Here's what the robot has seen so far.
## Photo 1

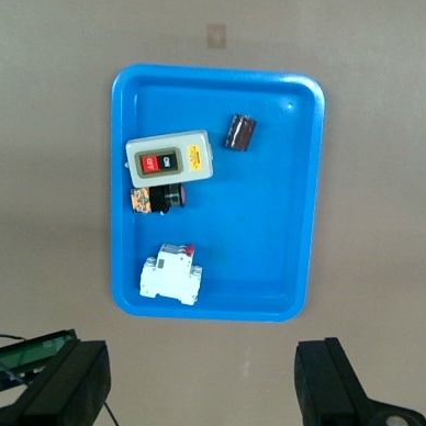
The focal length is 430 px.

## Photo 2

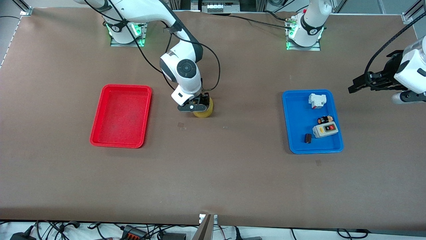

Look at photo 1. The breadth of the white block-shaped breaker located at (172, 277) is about eight centimetres.
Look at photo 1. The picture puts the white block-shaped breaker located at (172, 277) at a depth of fifty-six centimetres.
